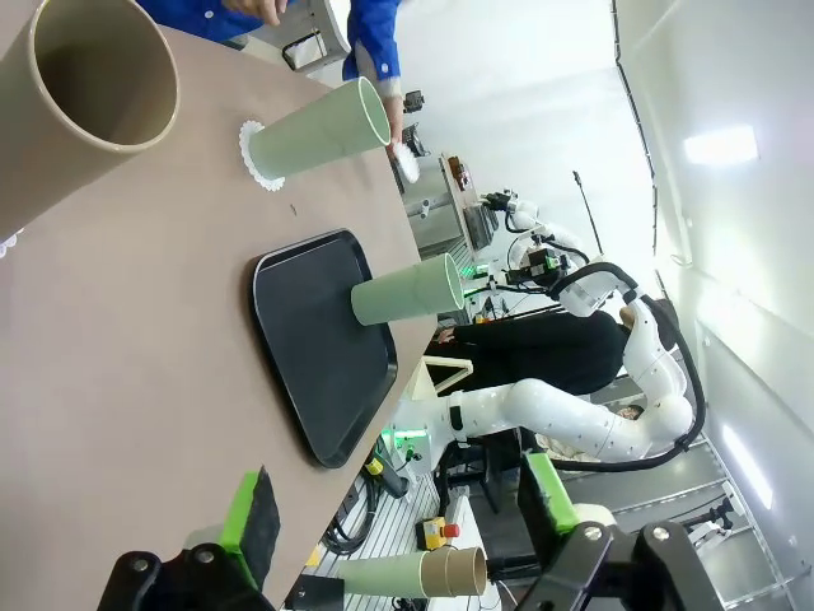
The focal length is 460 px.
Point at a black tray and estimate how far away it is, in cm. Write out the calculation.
Position in the image: (335, 365)
Edge pixels: (294, 245), (359, 437)
Span in the image = √((359 - 294)² + (437 - 245)²) = 203 px
True span ≈ 26.3 cm
Depth = focal length × true span / span in the image = 460 × 26.3 / 203 = 59.6 cm
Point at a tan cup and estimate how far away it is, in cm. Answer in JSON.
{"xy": [89, 77], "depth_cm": 17.5}
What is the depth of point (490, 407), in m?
1.02
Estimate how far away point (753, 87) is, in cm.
182.2
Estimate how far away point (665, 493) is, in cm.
306.7
